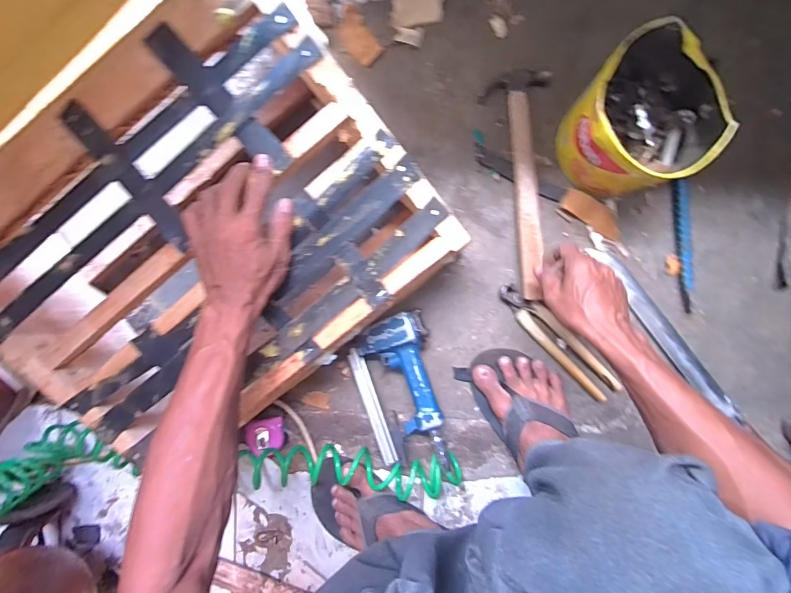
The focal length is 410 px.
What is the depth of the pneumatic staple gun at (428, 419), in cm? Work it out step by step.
Opposite edges: (414, 309), (445, 471)
True span parallel to the image plane: about 24.7 cm
Apparent span = sqrt((445 - 414)^2 + (471 - 309)^2) = 165 px
Distance = focal length * true span / apparent span = 410 * 24.7 / 165 = 61.4 cm
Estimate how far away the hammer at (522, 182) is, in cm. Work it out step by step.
Opposite edges: (533, 71), (525, 299)
True span parallel to the image plane: about 32.3 cm
Apparent span = sqrt((533 - 525)^2 + (299 - 71)^2) = 228 px
Distance = focal length * true span / apparent span = 410 * 32.3 / 228 = 58.1 cm
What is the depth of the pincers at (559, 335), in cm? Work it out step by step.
Opposite edges: (505, 284), (613, 391)
True span parallel to the image plane: about 22.6 cm
Apparent span = sqrt((613 - 505)^2 + (391 - 284)^2) = 152 px
Distance = focal length * true span / apparent span = 410 * 22.6 / 152 = 61.0 cm
